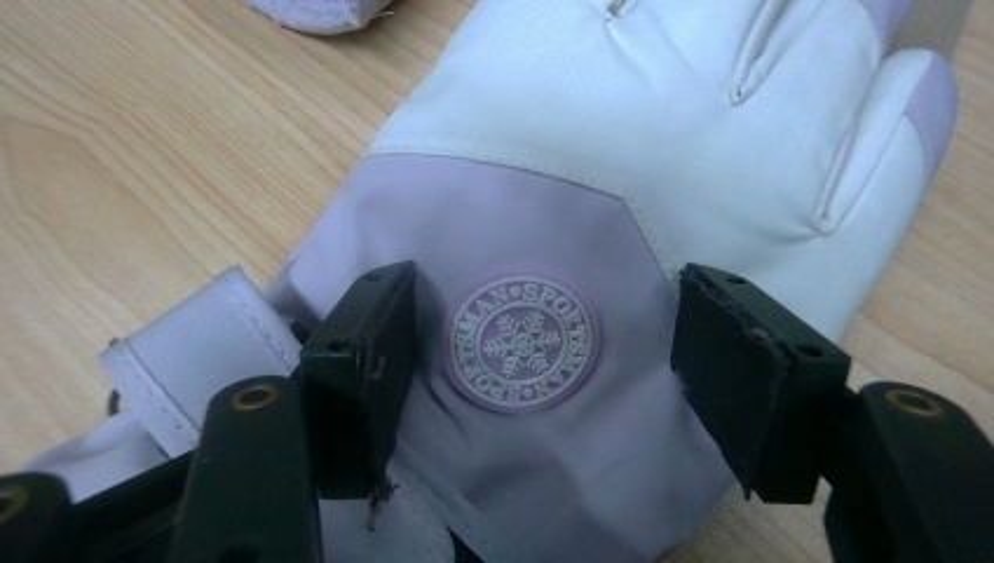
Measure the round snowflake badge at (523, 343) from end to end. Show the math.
Real span ≈ 2.5 cm
Edge pixels: (451, 343), (594, 343)
Span in pixels = 594 − 451 = 143 px
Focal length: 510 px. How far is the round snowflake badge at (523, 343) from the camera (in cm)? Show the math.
Depth = focal length × real span / span in pixels = 510 × 2.5 / 143 = 8.9 cm
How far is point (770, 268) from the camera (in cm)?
10.3
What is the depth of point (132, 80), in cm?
15.4
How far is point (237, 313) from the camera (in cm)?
8.1
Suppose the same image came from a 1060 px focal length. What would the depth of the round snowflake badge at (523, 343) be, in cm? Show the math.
Depth = focal length × real span / span in pixels = 1060 × 2.5 / 143 = 18.5 cm
